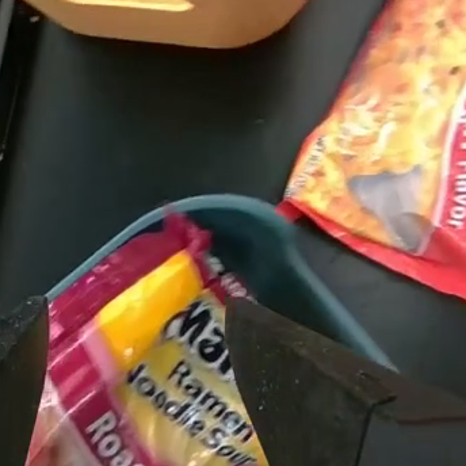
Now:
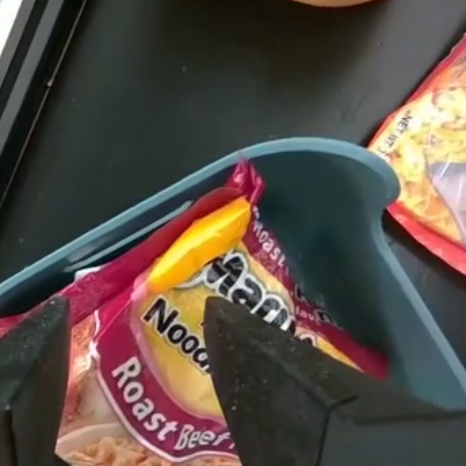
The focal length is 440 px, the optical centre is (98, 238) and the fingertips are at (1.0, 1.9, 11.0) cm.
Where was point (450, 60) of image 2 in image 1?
[350, 79]
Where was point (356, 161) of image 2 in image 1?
[259, 214]
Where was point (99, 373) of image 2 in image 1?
[75, 428]
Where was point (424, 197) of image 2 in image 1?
[351, 210]
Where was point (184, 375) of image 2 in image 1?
[159, 428]
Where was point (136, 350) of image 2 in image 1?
[110, 404]
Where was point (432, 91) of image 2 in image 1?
[339, 110]
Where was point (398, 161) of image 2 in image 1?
[322, 180]
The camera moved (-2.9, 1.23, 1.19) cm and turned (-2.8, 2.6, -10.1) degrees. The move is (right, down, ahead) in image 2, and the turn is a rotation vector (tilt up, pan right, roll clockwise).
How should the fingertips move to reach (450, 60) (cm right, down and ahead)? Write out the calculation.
Match in image 1: (350, 79)
Lens distortion: small
Without the rotation = (350, 79) rotated by (2.8, -2.6, 10.1) degrees = (353, 104)
Shift in x = 353 − 450 = -97 px
Pixels from centre = 353 − 98 = 255 px
Depth = (focal length × move right − pixels from centre × move ahead) ÷ shift = (440 × (-2.9) − 255 × 1.19) ÷ (-97) = (-1276 − 303.45) ÷ (-97) = -1579.45 ÷ (-97) = 16.3 cm
Right of the camera ≈ 13.2 cm
Down from the camera ≈ -6.7 cm
From the fingertips = (right, down, depth) − fingertips = (13.2, -6.7, 16.3) − (1.0, 1.9, 11.0) = (12.2, -8.6, 5.3) cm
Between the fingers? no
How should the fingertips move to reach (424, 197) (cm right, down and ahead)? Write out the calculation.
Match in image 1: (351, 210)
Lens distortion: small
Without the rotation = (351, 210) rotated by (2.8, -2.6, 10.1) degrees = (328, 232)
Shift in x = 328 − 424 = -96 px
Pixels from centre = 328 − 98 = 230 px
Depth = (focal length × move right − pixels from centre × move ahead) ÷ shift = (440 × (-2.9) − 230 × 1.19) ÷ (-96) = (-1276 − 273.7) ÷ (-96) = -1549.7 ÷ (-96) = 16.1 cm
Right of the camera ≈ 12.1 cm
Down from the camera ≈ -1.5 cm
From the fingertips = (right, down, depth) − fingertips = (12.1, -1.5, 16.1) − (1.0, 1.9, 11.0) = (11.1, -3.4, 5.1) cm
Between the fingers? no
